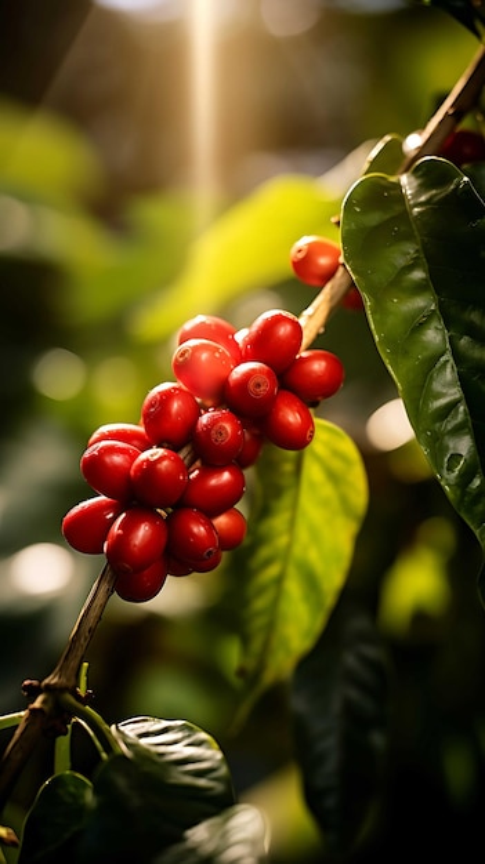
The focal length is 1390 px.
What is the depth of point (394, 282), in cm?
32.1
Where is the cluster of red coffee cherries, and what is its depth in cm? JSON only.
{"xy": [198, 450], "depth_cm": 32.6}
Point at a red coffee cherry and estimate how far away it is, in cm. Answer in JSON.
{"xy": [169, 414], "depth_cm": 32.3}
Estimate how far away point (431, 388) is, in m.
0.316
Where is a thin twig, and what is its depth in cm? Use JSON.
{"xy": [82, 634], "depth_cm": 30.6}
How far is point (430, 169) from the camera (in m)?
0.336
